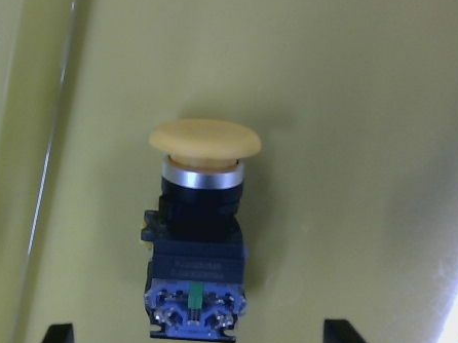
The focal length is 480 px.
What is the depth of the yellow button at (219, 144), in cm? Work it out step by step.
Actual size: about 3.8 cm
Endpoints: (151, 144), (260, 144)
Size in the image = 260 - 151 = 109 px
Depth = focal length * actual size / size in the image = 480 * 3.8 / 109 = 16.7 cm
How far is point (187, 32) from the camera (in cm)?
17.7
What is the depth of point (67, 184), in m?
0.191
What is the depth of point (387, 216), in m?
0.191
